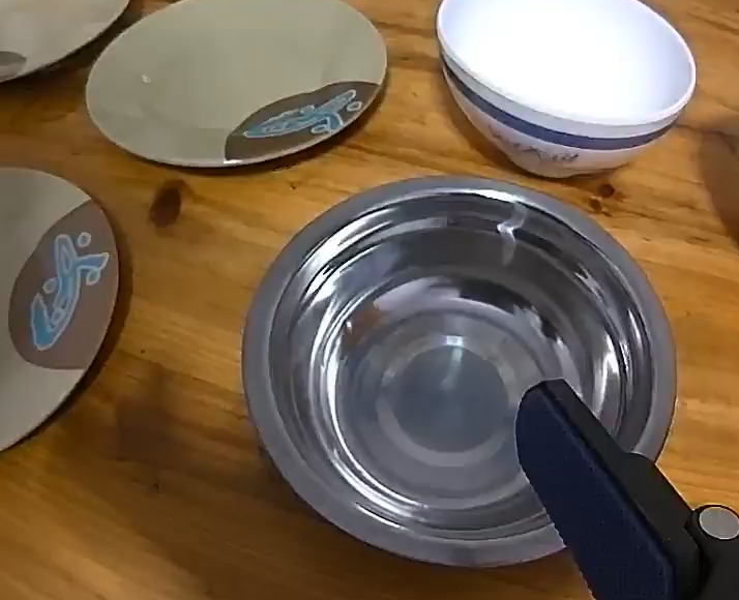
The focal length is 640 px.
Prompt: Give a pixel on a steel bowl, and its distance along the optical axis in millimeters. Write 'n/a' for anything that's not in the picture.
Response: (455,358), 220 mm

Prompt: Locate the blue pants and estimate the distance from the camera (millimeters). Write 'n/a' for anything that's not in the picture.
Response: n/a

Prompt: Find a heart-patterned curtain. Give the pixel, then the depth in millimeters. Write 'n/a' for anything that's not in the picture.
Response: n/a

